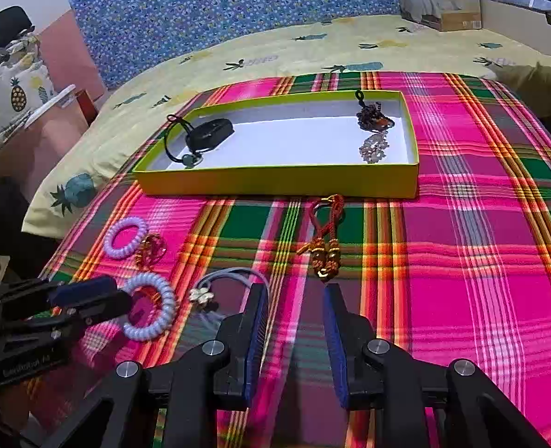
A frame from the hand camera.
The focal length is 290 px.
distance camera to pixel [215, 10] (centimetres):
112.4
pixel [158, 250] depth from viewpoint (centimetres):
23.4
estimated depth of pixel [230, 205] (centimetres):
25.1
pixel [221, 139] distance from lens (centimetres):
33.7
